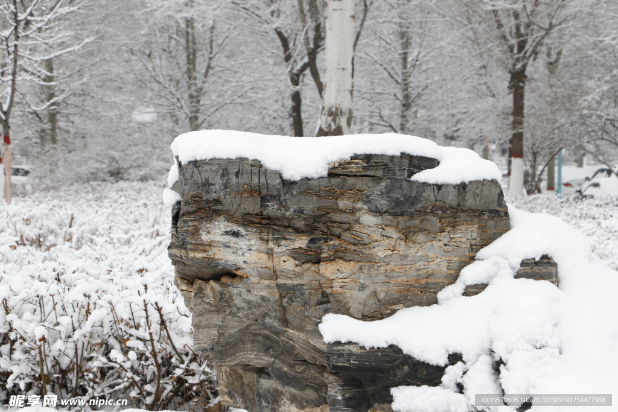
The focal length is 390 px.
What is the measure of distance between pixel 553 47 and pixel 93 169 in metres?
14.5

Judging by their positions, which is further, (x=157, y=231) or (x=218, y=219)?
(x=157, y=231)

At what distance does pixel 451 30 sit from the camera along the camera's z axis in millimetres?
11070

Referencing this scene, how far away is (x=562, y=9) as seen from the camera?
8703mm

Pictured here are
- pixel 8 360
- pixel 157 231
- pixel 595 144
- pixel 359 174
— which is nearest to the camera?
pixel 359 174

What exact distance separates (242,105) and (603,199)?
9781 mm

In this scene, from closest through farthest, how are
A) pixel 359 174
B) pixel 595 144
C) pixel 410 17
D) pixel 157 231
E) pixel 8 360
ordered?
pixel 359 174, pixel 8 360, pixel 157 231, pixel 595 144, pixel 410 17

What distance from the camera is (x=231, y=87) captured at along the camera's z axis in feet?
34.7

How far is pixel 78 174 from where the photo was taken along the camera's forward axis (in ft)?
37.7

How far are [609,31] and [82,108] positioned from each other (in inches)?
580

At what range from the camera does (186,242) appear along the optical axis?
2.33 meters

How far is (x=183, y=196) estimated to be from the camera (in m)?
2.31

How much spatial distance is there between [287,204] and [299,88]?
7124mm

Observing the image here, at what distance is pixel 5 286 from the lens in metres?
2.95

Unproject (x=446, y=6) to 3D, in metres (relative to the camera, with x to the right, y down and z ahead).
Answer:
(3.63, -5.26, 10.20)

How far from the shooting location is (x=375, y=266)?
226 centimetres

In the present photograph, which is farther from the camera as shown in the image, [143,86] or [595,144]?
[143,86]

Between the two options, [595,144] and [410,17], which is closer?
[595,144]

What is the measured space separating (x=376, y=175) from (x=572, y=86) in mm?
8798

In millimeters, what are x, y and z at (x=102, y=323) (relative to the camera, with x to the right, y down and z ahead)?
(-1640, 932, 3080)

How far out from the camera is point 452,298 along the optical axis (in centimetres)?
224

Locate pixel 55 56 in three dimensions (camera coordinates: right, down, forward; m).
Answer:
(-4.72, -2.79, 7.21)

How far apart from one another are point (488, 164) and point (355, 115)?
30.0 ft
